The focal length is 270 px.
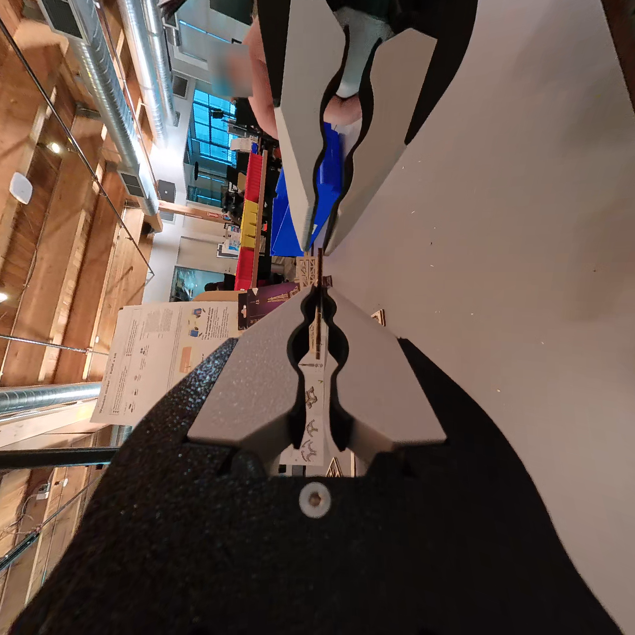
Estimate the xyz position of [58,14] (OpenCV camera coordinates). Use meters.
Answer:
(-2.518, -2.947, 2.593)

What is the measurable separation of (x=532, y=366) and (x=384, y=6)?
22.3cm

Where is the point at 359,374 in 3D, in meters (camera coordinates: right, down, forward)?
(0.013, 0.018, 0.082)

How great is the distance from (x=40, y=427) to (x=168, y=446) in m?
4.739

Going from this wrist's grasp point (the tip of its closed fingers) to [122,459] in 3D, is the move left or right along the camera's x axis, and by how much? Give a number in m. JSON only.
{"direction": "left", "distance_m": 0.044}

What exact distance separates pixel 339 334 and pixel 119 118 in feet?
17.867

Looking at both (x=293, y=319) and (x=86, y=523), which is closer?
(x=86, y=523)

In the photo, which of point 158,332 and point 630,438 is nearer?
point 630,438

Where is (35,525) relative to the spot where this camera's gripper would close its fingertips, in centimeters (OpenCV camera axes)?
(-416.8, 309.1, 379.0)

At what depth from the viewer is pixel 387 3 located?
11.7 cm

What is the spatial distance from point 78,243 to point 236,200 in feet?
11.704

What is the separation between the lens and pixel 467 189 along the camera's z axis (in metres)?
0.259

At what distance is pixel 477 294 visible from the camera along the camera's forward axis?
0.236m

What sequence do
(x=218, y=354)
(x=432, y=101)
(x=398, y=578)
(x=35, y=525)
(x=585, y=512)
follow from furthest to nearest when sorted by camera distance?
(x=35, y=525)
(x=585, y=512)
(x=432, y=101)
(x=218, y=354)
(x=398, y=578)

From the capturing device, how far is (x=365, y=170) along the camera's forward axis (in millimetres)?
127

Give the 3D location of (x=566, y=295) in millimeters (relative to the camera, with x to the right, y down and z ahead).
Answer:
(162, -15, 173)

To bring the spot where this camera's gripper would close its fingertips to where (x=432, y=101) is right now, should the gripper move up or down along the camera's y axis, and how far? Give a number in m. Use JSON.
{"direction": "up", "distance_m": 0.084}

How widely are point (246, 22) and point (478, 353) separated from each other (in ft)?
20.111

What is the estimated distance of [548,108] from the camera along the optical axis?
0.196 metres

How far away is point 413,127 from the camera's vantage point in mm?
123

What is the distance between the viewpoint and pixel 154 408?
7.2 cm

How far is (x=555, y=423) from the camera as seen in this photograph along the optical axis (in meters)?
0.171

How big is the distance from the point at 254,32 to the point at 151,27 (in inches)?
296.62

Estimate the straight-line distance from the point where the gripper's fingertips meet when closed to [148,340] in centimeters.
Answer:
65.1

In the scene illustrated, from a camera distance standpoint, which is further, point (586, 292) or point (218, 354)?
point (586, 292)

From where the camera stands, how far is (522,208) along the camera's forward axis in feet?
0.677

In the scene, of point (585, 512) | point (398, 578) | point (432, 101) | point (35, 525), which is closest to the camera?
point (398, 578)
